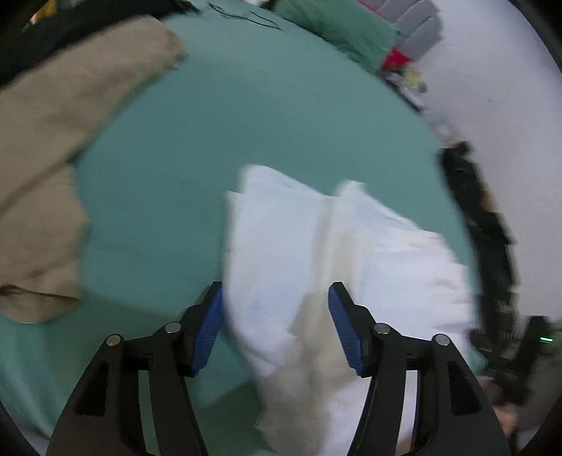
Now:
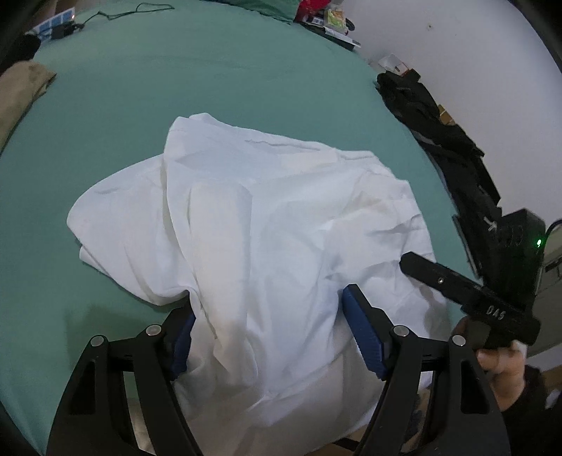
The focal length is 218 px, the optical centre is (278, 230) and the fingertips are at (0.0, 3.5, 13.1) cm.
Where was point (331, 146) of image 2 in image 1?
[417, 223]
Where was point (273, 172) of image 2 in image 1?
[386, 240]
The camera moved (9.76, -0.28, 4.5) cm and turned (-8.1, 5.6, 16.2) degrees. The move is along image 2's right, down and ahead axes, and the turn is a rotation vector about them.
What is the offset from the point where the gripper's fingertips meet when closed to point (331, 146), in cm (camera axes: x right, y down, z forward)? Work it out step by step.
In image 1: (417, 223)
Lens distortion: too large to triangulate
Estimated depth ≈ 21.8 cm
Right of the camera ≈ 5.7 cm
Down from the camera ≈ -9.1 cm
From the fingertips = (right, down, depth) - fingertips = (5.7, -9.1, 21.8) - (0.0, 3.5, 13.1) = (5.7, -12.6, 8.7) cm
Between the fingers? no
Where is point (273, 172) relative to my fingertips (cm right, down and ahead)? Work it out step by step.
In image 1: (386, 240)
Lens distortion: too large to triangulate
Estimated depth ≈ 14.3 cm
Right of the camera = (x - centre x) · depth / focal length = (273 - 278) · 14.3 / 218 = -0.3 cm
Down from the camera = (y - centre y) · depth / focal length = (172 - 230) · 14.3 / 218 = -3.8 cm
From the fingertips = (right, down, depth) - fingertips = (-0.3, -3.8, 14.3) - (0.0, 3.5, 13.1) = (-0.3, -7.3, 1.2) cm
Between the fingers? no
